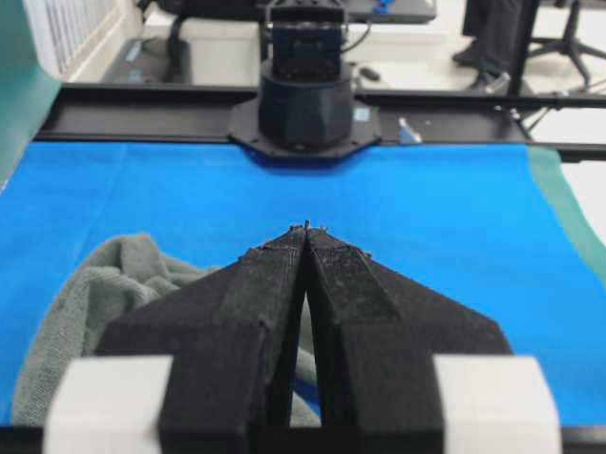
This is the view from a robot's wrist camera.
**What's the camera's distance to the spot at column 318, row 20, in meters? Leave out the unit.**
0.614

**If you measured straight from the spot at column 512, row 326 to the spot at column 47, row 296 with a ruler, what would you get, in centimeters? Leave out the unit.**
39.0

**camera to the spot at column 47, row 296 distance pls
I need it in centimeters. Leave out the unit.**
50.7

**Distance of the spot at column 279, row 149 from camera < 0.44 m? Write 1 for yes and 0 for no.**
0

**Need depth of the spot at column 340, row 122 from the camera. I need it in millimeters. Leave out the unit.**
699

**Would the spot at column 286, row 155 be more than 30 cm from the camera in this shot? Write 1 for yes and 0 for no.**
1

